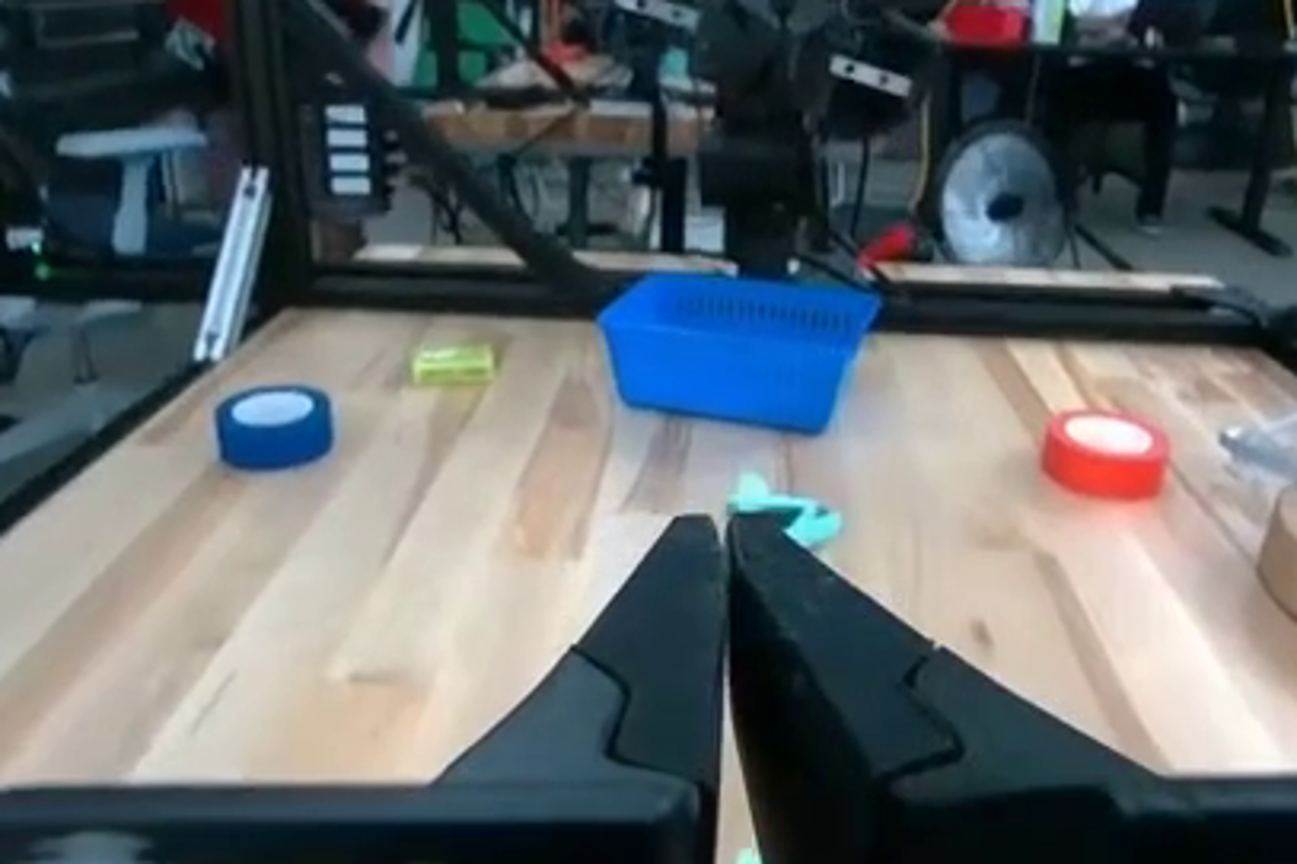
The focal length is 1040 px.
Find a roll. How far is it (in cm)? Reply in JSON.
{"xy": [278, 432], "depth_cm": 54.4}
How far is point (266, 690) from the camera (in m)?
0.386
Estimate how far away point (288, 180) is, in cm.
75.4
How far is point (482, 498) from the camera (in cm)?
52.3
